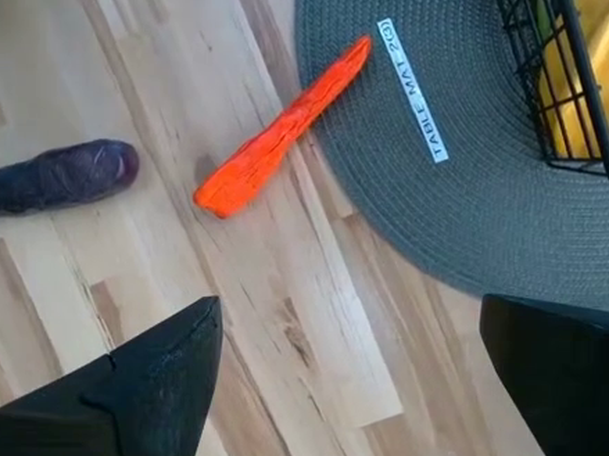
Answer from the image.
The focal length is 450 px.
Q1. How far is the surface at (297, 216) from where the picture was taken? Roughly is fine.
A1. Looks like 308 millimetres.

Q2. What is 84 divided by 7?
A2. 12

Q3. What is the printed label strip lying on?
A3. The round woven mat

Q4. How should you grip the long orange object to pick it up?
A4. Gently across its middle, jaws along its sides

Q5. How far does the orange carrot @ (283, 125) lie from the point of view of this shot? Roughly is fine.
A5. Depth: 280 millimetres.

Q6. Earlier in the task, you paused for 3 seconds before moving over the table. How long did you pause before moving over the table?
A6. You paused for 3 seconds.

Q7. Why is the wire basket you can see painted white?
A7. It isn't white; it's black.

